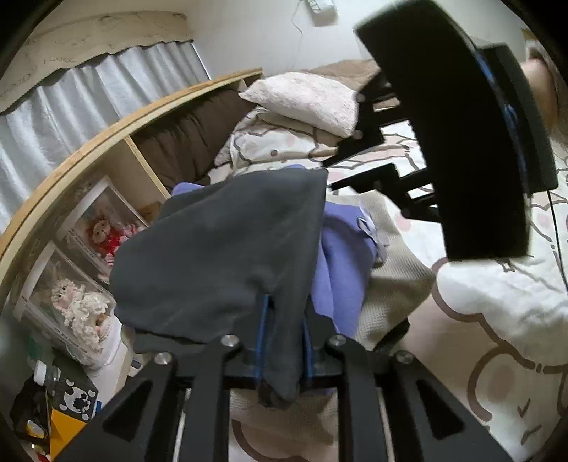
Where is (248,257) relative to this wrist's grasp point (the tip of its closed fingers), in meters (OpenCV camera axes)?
(-0.022, -0.025, 0.017)

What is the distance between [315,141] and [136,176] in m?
0.462

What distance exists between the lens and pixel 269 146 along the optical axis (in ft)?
1.928

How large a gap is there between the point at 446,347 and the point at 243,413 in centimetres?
21.2

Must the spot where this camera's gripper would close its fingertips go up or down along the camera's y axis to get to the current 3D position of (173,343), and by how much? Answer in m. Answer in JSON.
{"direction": "down", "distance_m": 0.042}

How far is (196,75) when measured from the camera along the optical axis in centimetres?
86.0

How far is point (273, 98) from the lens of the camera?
0.506m

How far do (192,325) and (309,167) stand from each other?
48.6 cm

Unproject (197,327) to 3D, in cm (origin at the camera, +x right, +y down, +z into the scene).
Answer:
(-5.7, 5.7, 13.5)

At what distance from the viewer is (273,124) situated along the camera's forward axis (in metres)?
0.605

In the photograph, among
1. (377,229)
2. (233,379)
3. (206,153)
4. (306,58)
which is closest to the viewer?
(233,379)

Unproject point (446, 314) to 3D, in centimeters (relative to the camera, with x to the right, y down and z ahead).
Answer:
(19.2, 8.3, 19.3)

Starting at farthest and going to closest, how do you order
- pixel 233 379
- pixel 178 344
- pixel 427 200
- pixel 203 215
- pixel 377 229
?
1. pixel 377 229
2. pixel 203 215
3. pixel 178 344
4. pixel 427 200
5. pixel 233 379

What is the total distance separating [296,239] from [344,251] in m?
0.049

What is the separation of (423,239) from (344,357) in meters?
0.294

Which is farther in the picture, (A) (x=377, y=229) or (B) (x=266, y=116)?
(B) (x=266, y=116)

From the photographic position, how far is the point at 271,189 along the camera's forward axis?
0.519ft

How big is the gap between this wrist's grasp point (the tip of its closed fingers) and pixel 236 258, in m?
0.044

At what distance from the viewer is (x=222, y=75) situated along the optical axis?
98.0 cm

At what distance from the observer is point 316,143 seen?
1.828ft

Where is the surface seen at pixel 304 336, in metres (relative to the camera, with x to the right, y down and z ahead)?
(0.009, 0.038, 0.083)

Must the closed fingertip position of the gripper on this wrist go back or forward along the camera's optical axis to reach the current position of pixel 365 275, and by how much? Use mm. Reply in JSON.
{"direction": "forward", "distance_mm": 27}

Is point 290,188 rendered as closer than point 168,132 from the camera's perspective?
Yes

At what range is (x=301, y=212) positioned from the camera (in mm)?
143

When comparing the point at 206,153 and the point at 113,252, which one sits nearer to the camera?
the point at 113,252

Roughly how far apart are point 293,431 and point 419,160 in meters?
0.552

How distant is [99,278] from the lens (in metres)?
0.316
